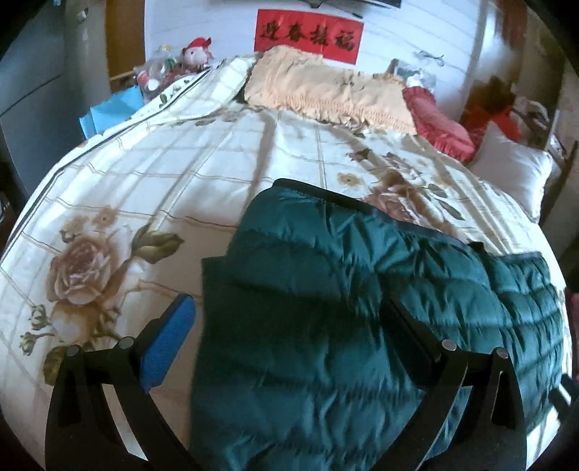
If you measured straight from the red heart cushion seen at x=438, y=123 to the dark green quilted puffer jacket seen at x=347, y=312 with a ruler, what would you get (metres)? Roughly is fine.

0.92m

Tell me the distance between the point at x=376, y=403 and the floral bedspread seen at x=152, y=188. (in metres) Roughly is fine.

0.37m

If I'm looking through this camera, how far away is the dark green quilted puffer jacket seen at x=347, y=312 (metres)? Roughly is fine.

0.11m

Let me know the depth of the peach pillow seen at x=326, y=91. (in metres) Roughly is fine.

0.66m

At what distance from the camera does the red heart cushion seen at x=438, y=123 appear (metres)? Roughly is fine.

0.65m

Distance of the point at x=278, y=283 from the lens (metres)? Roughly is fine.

0.13m

